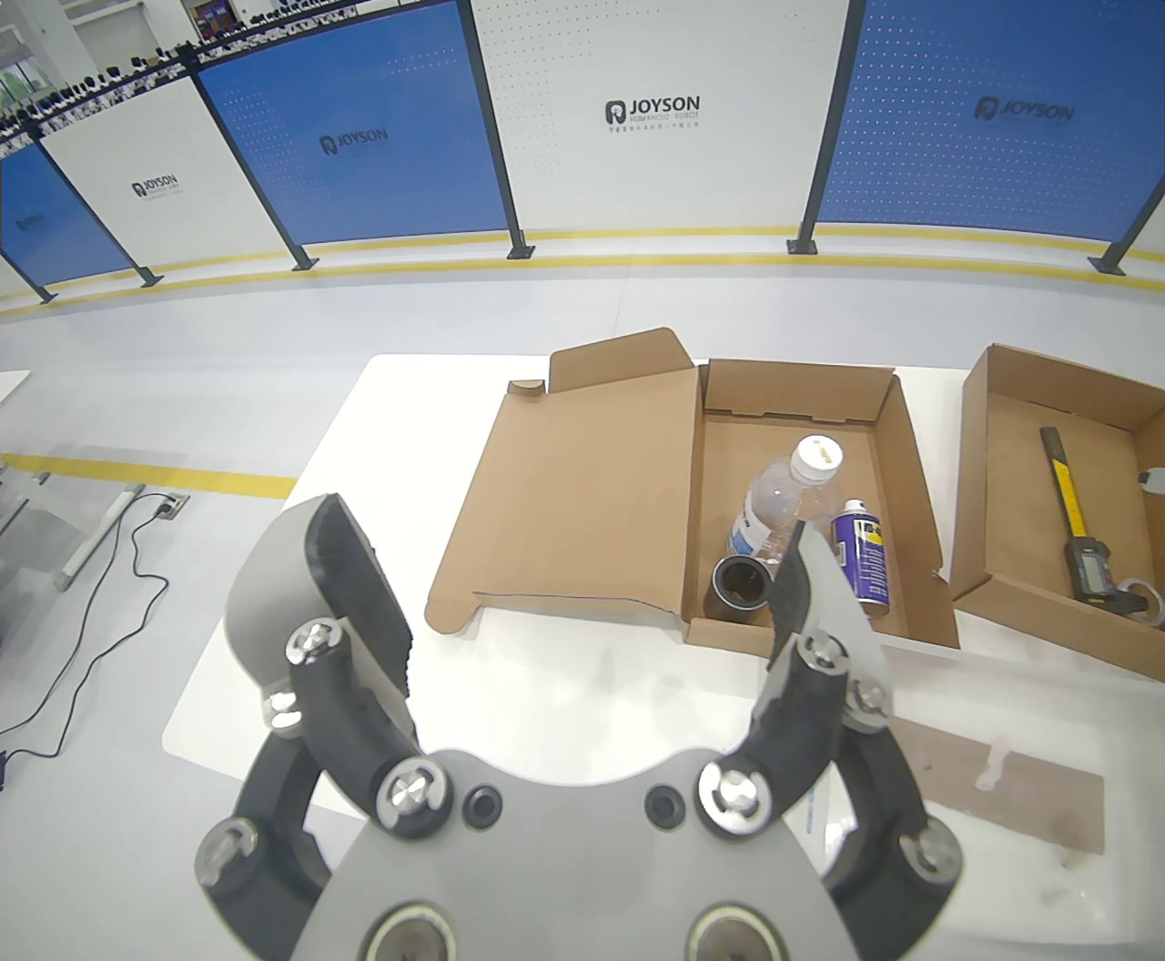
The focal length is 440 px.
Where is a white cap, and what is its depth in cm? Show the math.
Location: (815, 461)
Opposite edges: (801, 481), (830, 437)
Span in the image = √((830 − 801)² + (481 − 437)²) = 53 px
True span ≈ 3.6 cm
Depth = focal length × true span ÷ span in the image = 440 × 3.6 ÷ 53 = 29.9 cm
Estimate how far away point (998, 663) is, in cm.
28.4
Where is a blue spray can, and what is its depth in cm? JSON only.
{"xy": [859, 549], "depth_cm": 39.6}
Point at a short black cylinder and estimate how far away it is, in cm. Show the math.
Location: (738, 591)
Opposite edges: (730, 621), (746, 556)
Span in the image = √((746 − 730)² + (621 − 556)²) = 67 px
True span ≈ 5.7 cm
Depth = focal length × true span ÷ span in the image = 440 × 5.7 ÷ 67 = 37.4 cm
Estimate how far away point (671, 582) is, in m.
0.383
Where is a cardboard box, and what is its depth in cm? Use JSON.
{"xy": [612, 479], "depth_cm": 47.2}
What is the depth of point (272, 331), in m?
2.325
